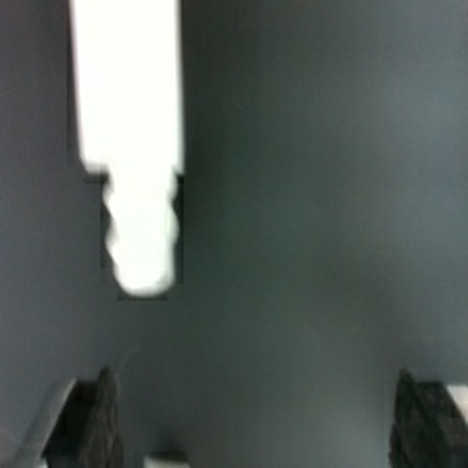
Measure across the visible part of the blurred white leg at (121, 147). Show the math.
Physical size: about 4.1 cm
Edge pixels: (79, 149), (182, 145)
Size in the image = sqrt((182 - 79)^2 + (149 - 145)^2) = 103 px
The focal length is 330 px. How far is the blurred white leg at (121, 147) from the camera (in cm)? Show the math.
Distance = focal length * physical size / size in the image = 330 * 4.1 / 103 = 13.1 cm
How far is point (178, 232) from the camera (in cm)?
14.6
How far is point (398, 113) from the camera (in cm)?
15.0
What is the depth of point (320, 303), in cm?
15.9
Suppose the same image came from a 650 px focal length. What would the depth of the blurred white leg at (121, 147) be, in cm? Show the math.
Distance = focal length * physical size / size in the image = 650 * 4.1 / 103 = 25.9 cm
